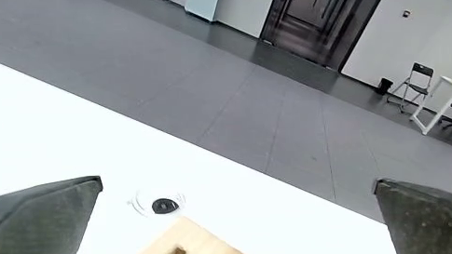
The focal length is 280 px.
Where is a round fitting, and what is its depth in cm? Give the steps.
Location: (163, 205)
Edge pixels: (129, 203), (184, 203)
Apparent span = 184 − 129 = 55 px
Actual span ≈ 6.8 cm
Distance from the camera = focal length × actual span ÷ apparent span = 280 × 6.8 ÷ 55 = 34.6 cm
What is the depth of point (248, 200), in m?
0.414
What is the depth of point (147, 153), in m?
0.420
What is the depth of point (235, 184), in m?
0.431
